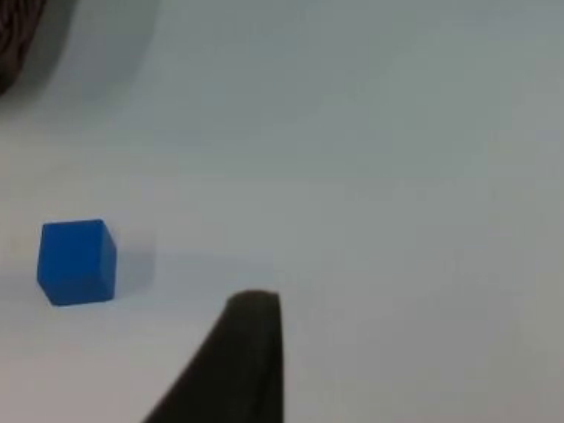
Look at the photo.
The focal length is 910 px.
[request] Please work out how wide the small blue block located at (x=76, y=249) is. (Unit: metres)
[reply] That'd be about 0.036 m.
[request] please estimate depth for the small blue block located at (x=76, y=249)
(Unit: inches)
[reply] That's 16.5 in.
